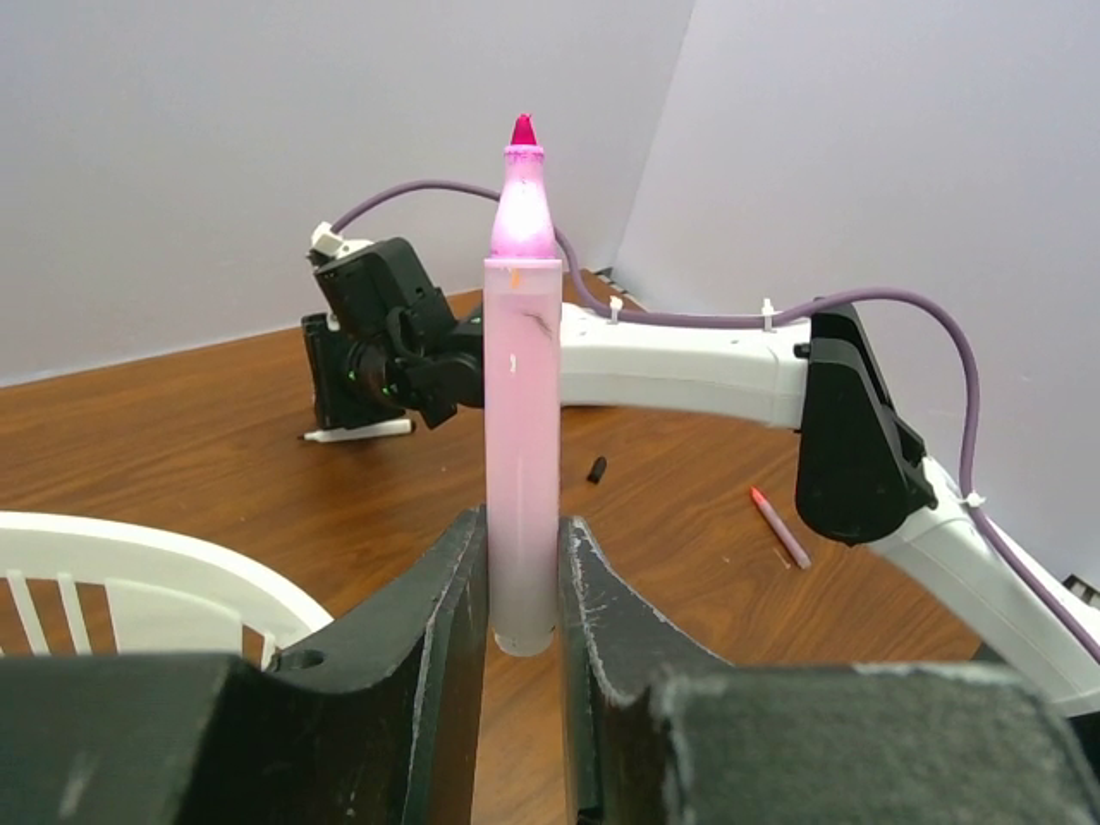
the pink pen at [521, 310] end-to-end length: 4.1 inches
the pink pen at [521, 310] aperture needed: 0.5 inches
the pink pen at [521, 310]/the pink-lilac pen at [762, 502] farther from lens: The pink-lilac pen
point-to-point distance the pink-lilac pen at [762, 502]–the pink pen at [521, 310]: 24.8 inches
